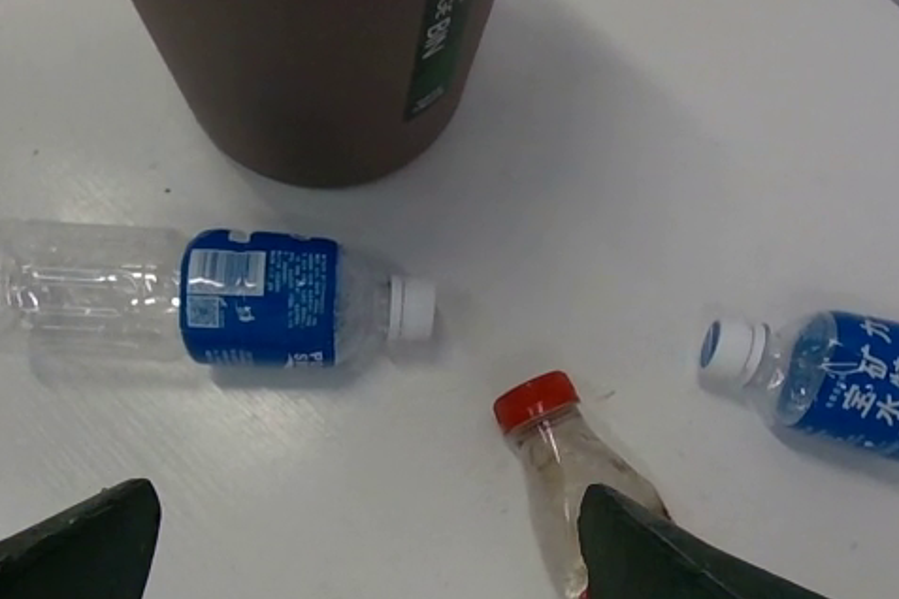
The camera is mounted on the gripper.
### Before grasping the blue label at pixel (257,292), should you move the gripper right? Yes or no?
No

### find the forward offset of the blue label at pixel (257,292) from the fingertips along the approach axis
16.6 centimeters or so.

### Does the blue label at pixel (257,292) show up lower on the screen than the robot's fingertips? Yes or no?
No.

